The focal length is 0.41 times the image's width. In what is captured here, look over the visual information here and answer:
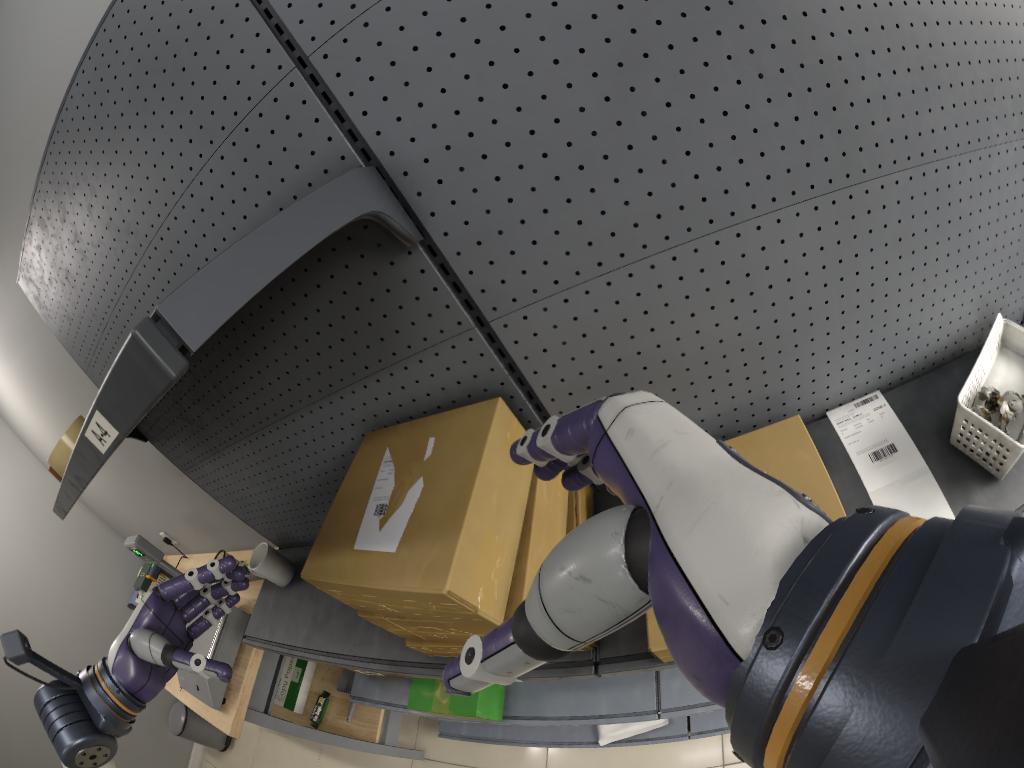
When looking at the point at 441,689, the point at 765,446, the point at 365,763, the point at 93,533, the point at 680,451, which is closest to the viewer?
the point at 680,451

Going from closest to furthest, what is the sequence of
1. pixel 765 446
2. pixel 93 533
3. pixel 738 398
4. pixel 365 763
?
pixel 765 446
pixel 738 398
pixel 365 763
pixel 93 533

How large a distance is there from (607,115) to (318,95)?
27.8 cm

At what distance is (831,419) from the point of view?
0.497m

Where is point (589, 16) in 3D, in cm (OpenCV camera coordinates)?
(6.5, -31.0, 25.4)

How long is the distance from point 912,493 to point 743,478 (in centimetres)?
55.0

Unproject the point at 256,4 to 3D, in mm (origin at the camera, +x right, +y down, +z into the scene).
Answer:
(-254, -378, 238)

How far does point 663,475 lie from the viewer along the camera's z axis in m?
0.093

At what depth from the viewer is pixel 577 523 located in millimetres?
549

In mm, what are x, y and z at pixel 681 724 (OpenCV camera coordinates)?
(494, 993, 870)

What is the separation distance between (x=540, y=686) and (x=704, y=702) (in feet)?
1.219

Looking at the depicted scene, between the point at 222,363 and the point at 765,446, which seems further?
the point at 222,363

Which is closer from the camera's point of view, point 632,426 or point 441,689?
point 632,426

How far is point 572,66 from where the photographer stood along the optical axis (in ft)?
0.942

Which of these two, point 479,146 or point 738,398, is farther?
point 738,398

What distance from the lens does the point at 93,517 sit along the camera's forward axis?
1604 millimetres

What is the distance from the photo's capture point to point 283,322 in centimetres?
49.0

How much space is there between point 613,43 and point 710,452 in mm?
355

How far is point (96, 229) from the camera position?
390 mm

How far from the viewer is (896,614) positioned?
0.033 m

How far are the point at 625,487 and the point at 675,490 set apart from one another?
0.067ft

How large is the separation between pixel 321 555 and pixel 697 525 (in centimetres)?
49.6

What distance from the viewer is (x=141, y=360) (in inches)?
5.50
